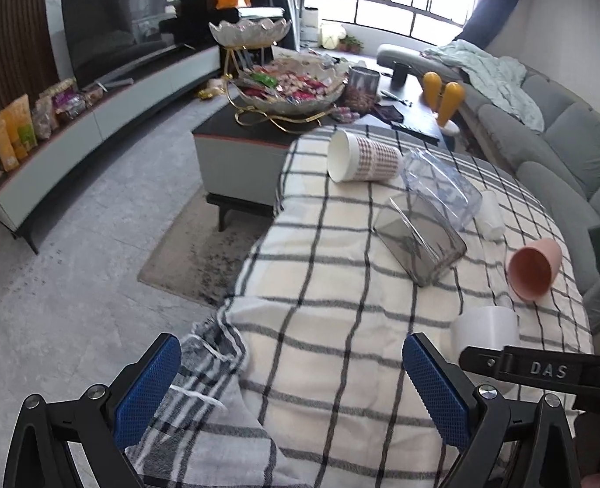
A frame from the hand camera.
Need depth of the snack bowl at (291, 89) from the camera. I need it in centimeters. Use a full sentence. Seen from the camera, the snack bowl at (291, 89) lies at a depth of 60.0 centimetres.
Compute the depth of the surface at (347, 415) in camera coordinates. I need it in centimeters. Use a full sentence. Looking through the camera, the surface at (347, 415) is about 18.5 centimetres away.
